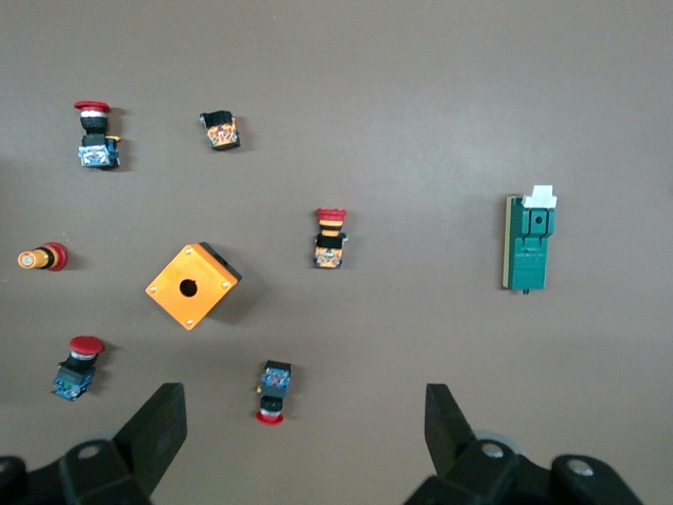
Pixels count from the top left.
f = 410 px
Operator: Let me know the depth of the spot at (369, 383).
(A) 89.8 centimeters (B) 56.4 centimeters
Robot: (B)
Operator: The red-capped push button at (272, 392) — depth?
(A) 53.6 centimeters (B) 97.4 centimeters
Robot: (A)
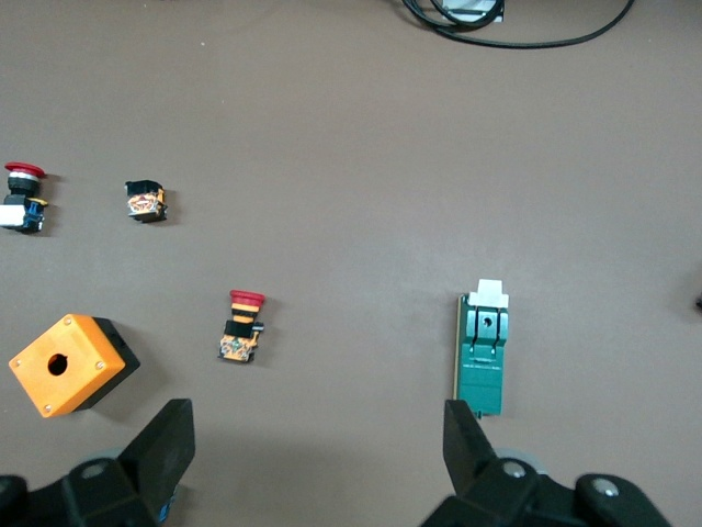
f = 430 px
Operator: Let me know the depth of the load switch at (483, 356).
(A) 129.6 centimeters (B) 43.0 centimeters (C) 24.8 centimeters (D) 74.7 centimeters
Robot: (B)
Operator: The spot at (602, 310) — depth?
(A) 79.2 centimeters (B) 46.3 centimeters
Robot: (B)
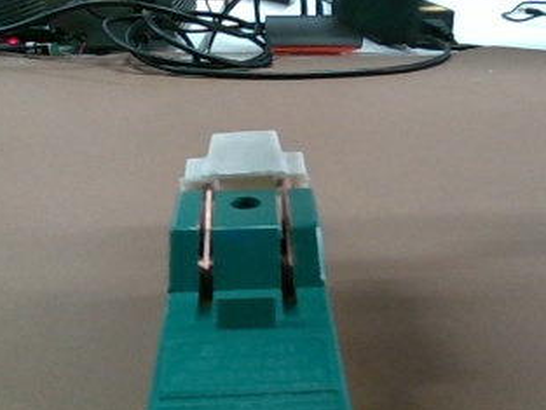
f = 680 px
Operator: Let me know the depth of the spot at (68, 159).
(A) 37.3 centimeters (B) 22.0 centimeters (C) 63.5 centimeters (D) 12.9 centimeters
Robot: (A)
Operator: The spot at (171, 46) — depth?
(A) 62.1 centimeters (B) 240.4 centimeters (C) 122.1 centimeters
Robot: (A)
